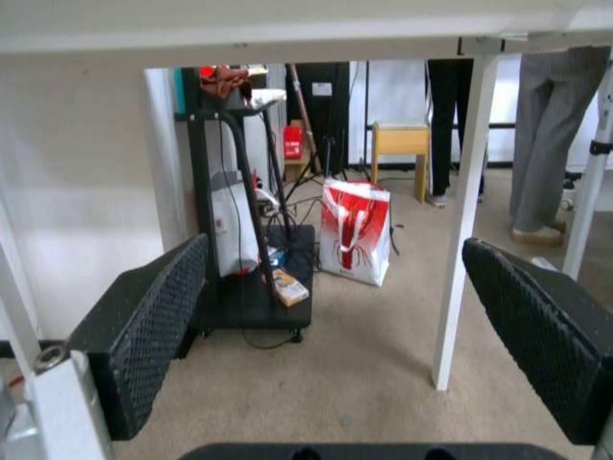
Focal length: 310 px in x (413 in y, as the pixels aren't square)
Q: At what distance from the camera does the black cart @ (256,281) appear? A rough figure will do. Don't use digits.
A: four feet
Q: Tell me the distance from the viewpoint to the red-and-white lobster-print bag @ (354,230). A rough figure will do. Don't use digits.
A: four feet
Q: Guess how far point (395,84) is from the lens. A rough figure will do. Don't use digits.
A: nine feet
Q: Is it the case that point (356,205) is closer to the camera than point (112,321)?
A: nope
